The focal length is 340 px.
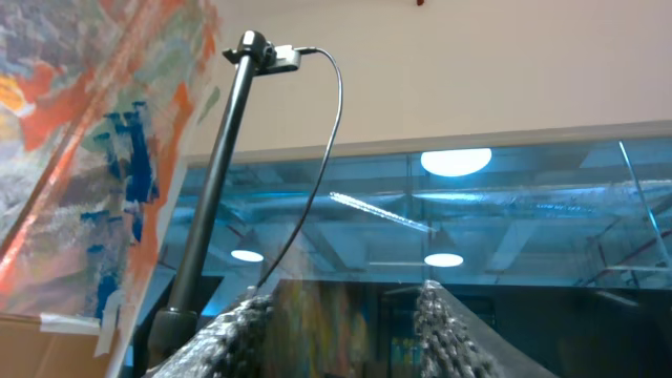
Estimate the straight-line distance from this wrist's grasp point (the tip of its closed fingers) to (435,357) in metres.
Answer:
0.029

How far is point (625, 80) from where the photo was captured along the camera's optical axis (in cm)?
102.8

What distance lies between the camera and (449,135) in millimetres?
1139

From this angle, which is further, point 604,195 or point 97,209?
point 604,195

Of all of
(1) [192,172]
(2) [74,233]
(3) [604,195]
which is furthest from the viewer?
(3) [604,195]

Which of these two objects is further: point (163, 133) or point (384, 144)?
point (163, 133)

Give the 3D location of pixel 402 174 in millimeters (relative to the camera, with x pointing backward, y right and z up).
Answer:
(-2559, 525, 94)

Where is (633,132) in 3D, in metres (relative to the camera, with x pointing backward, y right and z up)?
(-0.979, 0.873, 0.158)

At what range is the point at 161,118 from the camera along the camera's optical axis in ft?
4.535

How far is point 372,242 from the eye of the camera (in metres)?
3.044

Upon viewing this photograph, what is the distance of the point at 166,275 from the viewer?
4.353ft

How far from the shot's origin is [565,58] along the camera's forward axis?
1116 millimetres

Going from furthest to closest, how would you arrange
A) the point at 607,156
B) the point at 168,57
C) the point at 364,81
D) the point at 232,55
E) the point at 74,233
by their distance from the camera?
the point at 607,156 > the point at 168,57 > the point at 364,81 > the point at 74,233 > the point at 232,55

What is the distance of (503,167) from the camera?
230.6cm

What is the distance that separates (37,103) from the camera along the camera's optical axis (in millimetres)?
956

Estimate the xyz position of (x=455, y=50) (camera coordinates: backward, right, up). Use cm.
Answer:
(-126.8, 45.8, 51.0)

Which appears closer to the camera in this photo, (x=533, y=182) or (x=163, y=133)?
(x=163, y=133)

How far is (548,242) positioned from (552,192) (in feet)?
1.525

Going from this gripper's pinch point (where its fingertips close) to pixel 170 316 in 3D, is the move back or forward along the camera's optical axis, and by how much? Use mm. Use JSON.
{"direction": "forward", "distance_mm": 159}

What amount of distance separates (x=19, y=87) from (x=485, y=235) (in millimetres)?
2844

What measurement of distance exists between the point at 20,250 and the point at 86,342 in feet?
1.147

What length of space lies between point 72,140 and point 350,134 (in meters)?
0.896

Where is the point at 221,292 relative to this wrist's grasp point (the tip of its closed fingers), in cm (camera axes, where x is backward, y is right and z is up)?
(-112.5, -40.0, -34.2)

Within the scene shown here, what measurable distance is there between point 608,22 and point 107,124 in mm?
1712

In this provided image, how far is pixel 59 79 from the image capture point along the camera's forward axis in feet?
3.336

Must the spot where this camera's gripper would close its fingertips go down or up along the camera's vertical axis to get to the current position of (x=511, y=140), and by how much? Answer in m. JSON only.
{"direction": "up", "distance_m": 0.186}

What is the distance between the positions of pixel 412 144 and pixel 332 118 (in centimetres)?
33.1
